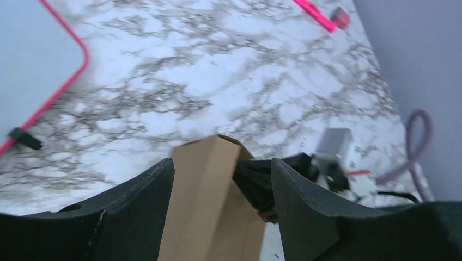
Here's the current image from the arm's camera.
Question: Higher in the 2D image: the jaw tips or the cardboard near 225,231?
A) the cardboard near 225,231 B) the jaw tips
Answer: B

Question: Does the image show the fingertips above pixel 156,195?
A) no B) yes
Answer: B

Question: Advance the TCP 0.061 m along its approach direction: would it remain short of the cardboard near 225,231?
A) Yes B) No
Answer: B

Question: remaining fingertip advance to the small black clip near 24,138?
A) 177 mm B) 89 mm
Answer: B

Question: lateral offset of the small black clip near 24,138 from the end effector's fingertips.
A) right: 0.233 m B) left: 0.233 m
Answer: B

